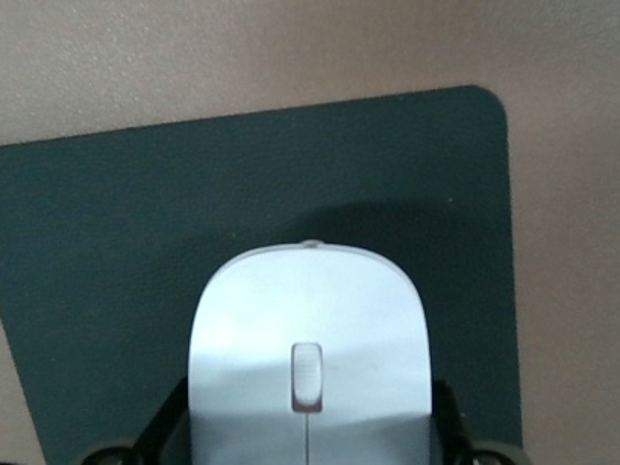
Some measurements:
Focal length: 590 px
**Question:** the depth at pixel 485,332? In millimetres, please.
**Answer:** 185 millimetres

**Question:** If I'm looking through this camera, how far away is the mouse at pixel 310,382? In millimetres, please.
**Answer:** 130 millimetres

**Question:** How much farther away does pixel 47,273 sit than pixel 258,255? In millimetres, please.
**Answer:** 58 millimetres

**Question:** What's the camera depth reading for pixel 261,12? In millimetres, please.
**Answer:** 161 millimetres

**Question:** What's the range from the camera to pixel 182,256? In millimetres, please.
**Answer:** 184 millimetres

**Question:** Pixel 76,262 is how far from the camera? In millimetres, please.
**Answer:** 187 millimetres

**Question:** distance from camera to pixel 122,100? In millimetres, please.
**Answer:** 171 millimetres

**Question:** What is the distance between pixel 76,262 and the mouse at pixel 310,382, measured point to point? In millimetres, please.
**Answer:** 95 millimetres

